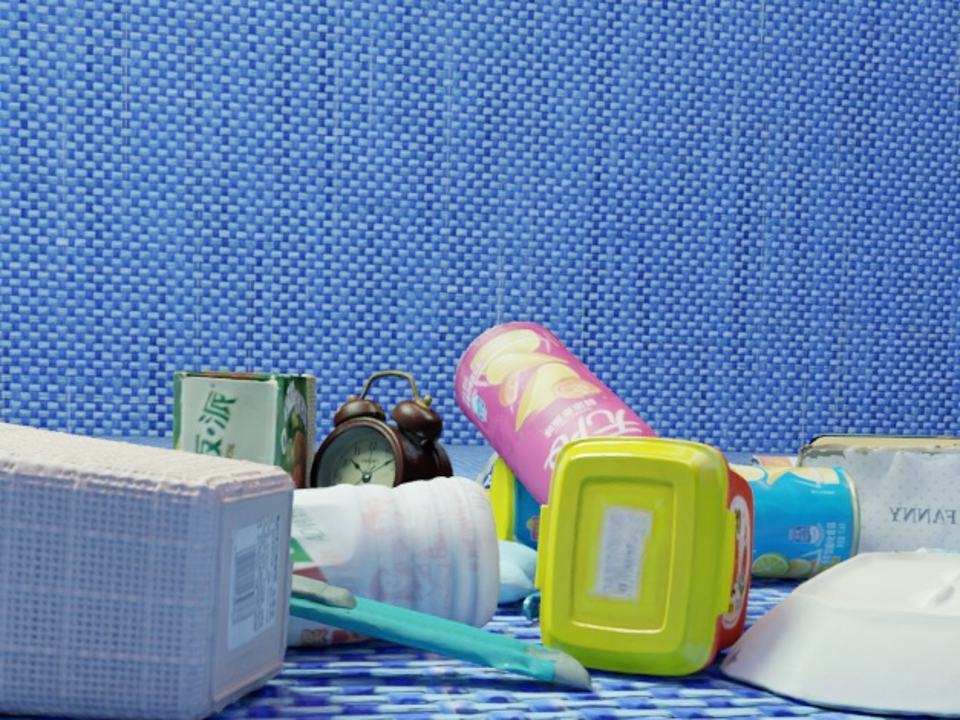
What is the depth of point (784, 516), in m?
0.789
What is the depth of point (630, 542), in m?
0.532
